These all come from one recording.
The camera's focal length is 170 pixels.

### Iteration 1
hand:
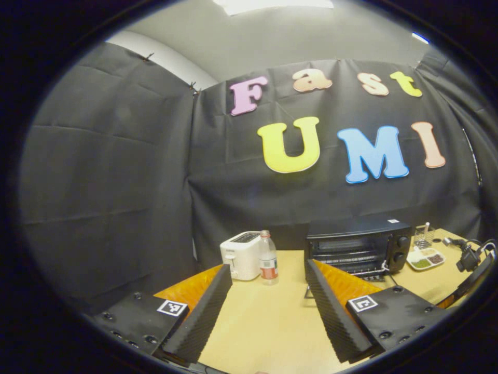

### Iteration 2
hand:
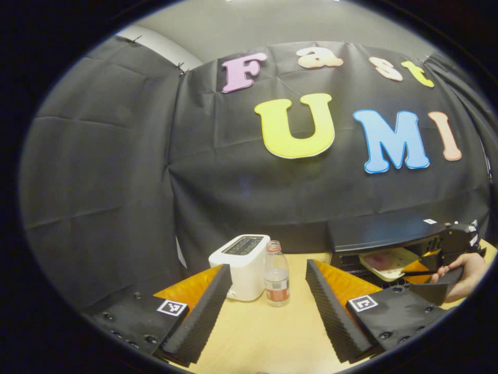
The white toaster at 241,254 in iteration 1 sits 21.6 in from the camera.

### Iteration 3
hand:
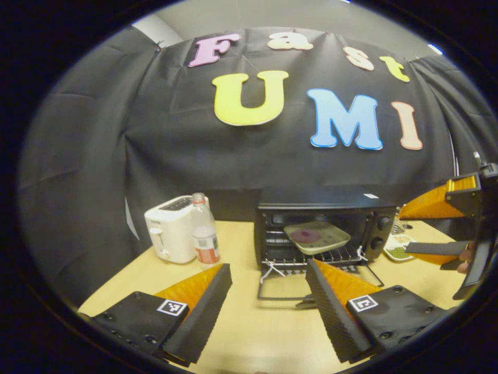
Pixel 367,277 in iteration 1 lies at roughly 14.3 in from the camera.
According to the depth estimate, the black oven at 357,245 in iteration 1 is 22.2 in from the camera.
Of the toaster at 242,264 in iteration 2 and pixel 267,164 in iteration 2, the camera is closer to the toaster at 242,264 in iteration 2.
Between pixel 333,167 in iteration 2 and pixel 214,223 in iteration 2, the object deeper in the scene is pixel 214,223 in iteration 2.
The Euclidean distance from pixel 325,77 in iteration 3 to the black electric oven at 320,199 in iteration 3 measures 27.3 in.
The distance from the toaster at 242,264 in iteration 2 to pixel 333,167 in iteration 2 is 21.0 in.
